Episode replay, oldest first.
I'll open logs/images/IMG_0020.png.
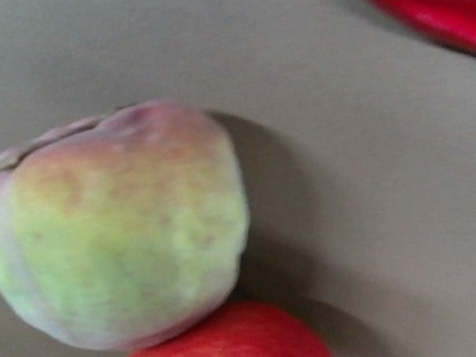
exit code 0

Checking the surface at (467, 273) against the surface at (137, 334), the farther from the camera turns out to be the surface at (467, 273).
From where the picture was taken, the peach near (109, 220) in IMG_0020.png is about 142 mm away.
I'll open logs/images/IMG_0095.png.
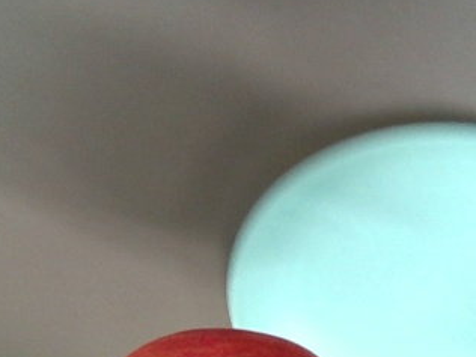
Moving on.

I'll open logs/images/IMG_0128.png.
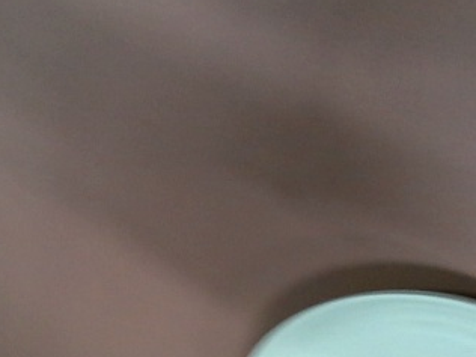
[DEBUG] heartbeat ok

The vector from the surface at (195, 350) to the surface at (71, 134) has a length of 159 mm.
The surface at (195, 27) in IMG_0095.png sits 284 mm from the camera.
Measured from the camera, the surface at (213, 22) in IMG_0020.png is 192 mm away.
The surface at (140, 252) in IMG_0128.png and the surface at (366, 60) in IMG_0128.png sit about 187 mm from each other.
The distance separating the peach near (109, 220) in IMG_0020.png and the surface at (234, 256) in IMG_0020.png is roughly 40 mm.
